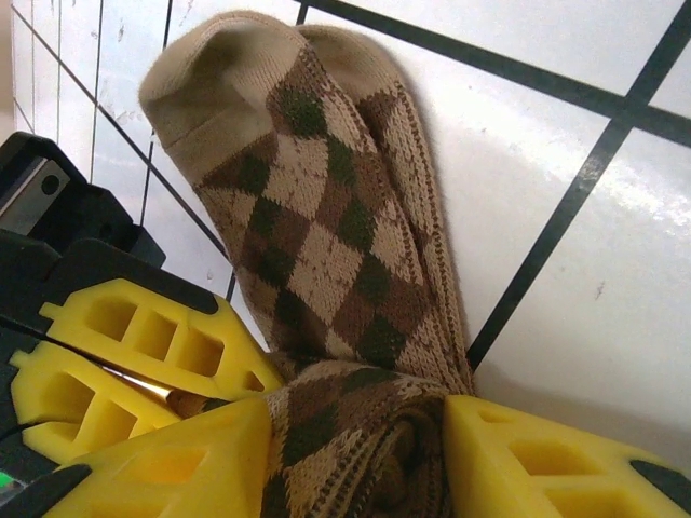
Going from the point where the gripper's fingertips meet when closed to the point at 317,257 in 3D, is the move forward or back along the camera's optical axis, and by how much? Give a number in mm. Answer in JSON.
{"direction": "forward", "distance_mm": 30}

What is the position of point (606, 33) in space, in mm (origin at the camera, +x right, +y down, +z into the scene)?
(47, -41, 76)

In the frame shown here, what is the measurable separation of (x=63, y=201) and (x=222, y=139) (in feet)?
0.179

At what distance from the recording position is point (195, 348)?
0.111 meters

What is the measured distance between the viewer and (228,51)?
0.390ft

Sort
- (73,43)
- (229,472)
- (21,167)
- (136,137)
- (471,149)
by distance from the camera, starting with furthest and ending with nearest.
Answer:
(73,43) → (136,137) → (21,167) → (471,149) → (229,472)

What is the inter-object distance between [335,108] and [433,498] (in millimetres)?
96

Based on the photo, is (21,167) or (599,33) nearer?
(599,33)

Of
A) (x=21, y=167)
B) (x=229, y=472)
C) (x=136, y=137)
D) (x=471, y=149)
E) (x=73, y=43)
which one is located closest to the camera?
(x=229, y=472)

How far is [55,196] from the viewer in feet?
0.433

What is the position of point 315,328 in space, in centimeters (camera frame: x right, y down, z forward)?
(-0.9, 1.9, 12.6)

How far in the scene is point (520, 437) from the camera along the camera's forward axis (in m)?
0.070

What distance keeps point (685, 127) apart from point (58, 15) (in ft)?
1.369

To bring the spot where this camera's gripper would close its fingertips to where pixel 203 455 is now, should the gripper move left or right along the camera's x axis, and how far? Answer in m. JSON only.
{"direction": "left", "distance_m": 0.025}

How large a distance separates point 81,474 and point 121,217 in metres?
0.109

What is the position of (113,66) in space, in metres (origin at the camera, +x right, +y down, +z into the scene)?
(-0.140, -0.119, 0.256)

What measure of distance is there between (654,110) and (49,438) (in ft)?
0.449

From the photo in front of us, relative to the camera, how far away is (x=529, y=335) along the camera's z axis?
9.2 cm

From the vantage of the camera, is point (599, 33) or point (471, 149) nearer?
point (599, 33)

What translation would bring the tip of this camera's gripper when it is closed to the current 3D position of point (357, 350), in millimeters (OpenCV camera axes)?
(1, -11, 20)

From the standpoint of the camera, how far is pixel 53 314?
0.102 meters

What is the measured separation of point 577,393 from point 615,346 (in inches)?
0.50

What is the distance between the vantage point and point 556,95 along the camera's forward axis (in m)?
0.083

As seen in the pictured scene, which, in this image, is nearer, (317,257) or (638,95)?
(638,95)

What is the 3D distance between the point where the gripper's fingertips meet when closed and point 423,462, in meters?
0.018

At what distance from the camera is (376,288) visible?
109 mm

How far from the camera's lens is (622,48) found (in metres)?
0.074
